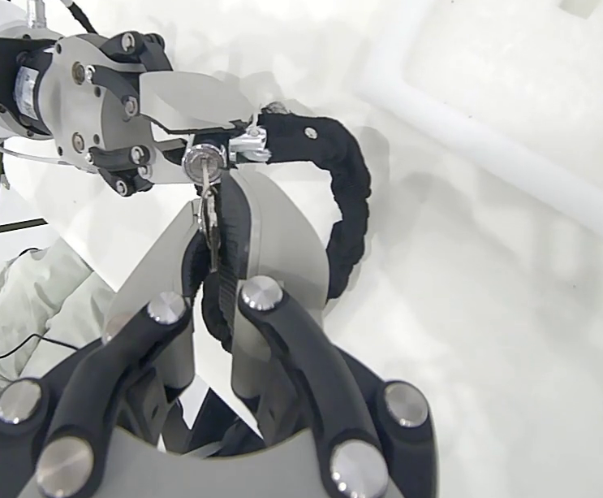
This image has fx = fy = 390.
whats closer to the camera point x=445, y=122 or point x=88, y=328
Tell me briefly.
point x=445, y=122
whats closer to the camera point x=154, y=204 or point x=422, y=58
Tell me briefly.
point x=422, y=58
whats closer to the camera point x=163, y=218 or point x=264, y=244
Tell me briefly.
point x=264, y=244
Where along the depth axis is point x=36, y=430, counting from the camera? Tell me briefly.
0.062 metres or so.
If you measured straight from point x=163, y=218 to point x=36, y=430 with a ruler, what would you get? Tell me briefly.
My estimate is 0.324 metres.
